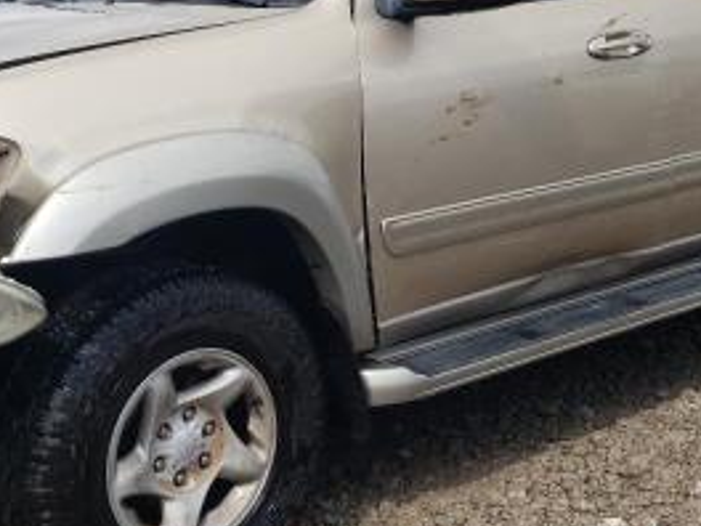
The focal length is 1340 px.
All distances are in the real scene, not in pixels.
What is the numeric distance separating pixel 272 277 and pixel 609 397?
5.38ft

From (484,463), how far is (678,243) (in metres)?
0.91

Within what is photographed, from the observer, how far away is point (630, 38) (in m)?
3.73

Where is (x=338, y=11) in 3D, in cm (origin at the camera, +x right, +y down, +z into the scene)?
(-3, -60, 318)

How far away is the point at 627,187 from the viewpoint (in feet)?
12.5

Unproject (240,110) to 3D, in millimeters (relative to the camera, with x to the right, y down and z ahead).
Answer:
(-245, -339, 2943)

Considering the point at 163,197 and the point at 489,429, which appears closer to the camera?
the point at 163,197

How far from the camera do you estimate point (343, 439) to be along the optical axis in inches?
158

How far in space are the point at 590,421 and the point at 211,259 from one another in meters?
1.62

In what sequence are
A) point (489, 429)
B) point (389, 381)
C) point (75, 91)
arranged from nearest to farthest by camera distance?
point (75, 91), point (389, 381), point (489, 429)

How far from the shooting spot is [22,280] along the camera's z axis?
2707 mm

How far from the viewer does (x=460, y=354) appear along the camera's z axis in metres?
3.43

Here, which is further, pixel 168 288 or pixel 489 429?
pixel 489 429

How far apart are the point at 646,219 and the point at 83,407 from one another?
75.3 inches

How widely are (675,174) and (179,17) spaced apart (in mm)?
1605

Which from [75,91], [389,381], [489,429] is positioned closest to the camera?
[75,91]

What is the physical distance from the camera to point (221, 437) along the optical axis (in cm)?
304

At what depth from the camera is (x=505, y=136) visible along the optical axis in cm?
344

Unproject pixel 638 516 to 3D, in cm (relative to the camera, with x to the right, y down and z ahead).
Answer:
(75, 66, 358)

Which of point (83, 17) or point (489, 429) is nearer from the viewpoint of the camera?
point (83, 17)

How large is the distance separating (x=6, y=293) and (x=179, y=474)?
724 mm

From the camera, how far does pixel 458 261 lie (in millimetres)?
3445

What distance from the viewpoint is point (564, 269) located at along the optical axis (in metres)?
3.77
